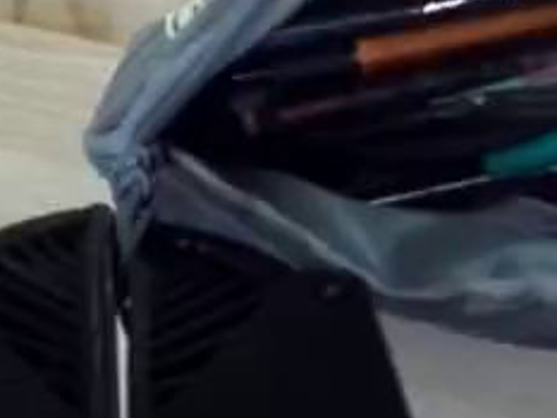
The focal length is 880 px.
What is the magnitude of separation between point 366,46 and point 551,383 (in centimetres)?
13.0

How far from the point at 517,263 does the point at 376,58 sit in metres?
0.067

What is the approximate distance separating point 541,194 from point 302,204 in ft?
0.220

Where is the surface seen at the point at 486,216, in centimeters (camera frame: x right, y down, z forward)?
(5.5, 0.2, 25.6)

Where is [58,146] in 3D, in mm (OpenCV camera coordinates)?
(-79, -22, 308)

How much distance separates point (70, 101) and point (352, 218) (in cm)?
11.6

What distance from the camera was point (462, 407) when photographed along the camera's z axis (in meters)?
0.309

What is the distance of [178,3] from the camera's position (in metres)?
0.287

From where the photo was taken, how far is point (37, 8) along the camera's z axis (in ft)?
0.970

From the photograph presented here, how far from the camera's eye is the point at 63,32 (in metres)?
0.296

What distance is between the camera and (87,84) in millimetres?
300

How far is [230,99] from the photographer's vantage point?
0.784 ft

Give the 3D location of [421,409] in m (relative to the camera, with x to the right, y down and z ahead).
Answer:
(0.046, 0.067, 0.312)

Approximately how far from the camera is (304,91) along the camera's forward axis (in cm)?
24.4

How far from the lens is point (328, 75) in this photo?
244mm

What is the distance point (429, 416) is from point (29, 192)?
159 mm

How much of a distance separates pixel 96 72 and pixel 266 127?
3.27 inches

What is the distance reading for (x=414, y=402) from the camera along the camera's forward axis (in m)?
0.312
